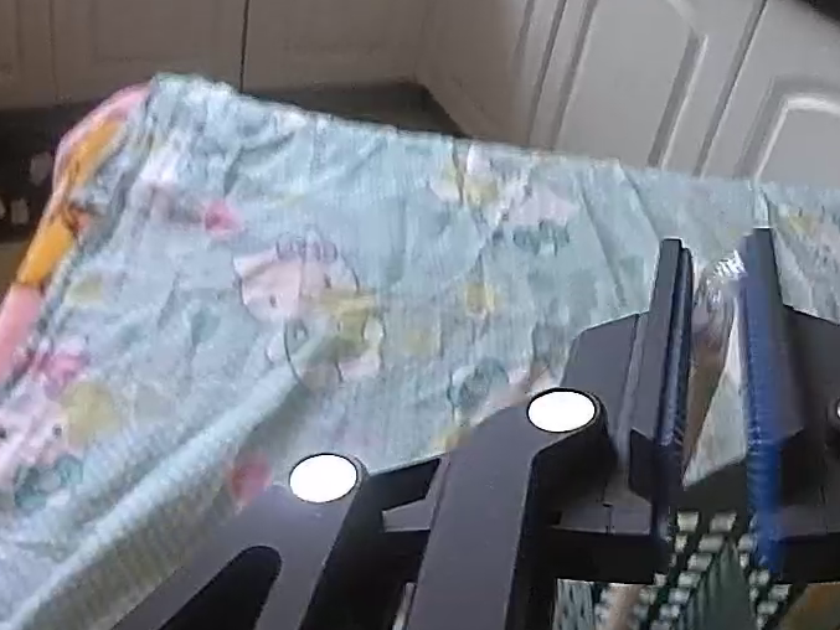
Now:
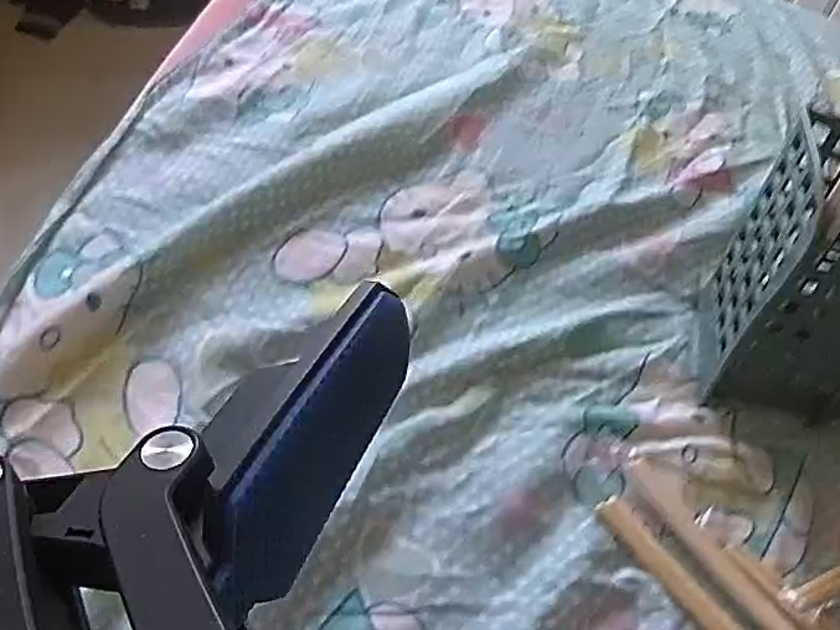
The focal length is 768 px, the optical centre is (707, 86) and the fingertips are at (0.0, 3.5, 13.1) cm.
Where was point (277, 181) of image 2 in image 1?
[61, 590]
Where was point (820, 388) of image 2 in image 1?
out of view
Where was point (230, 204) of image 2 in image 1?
[24, 622]
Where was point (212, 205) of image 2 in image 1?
[10, 623]
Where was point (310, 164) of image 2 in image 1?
[92, 561]
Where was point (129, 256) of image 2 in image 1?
out of view
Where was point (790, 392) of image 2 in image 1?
out of view
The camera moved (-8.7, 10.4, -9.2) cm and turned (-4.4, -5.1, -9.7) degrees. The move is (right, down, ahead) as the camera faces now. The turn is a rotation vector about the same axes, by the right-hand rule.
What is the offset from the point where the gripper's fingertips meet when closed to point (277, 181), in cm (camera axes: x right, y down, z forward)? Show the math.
In image 1: (61, 590)
Lens distortion: too large to triangulate
Depth by eye ≈ 30.0 cm
Right of the camera ≈ -19.1 cm
Down from the camera ≈ 4.3 cm
From the fingertips = (right, down, depth) − fingertips = (-19.1, 4.3, 30.0) − (0.0, 3.5, 13.1) = (-19.1, 0.8, 16.9) cm
Between the fingers? no
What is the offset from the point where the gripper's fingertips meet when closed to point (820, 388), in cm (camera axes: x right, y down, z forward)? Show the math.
In image 1: out of view, so can't triangulate
Depth by eye ≈ 33.3 cm
Right of the camera ≈ 5.2 cm
Down from the camera ≈ 14.0 cm
From the fingertips = (right, down, depth) − fingertips = (5.2, 14.0, 33.3) − (0.0, 3.5, 13.1) = (5.2, 10.5, 20.2) cm
Between the fingers? no
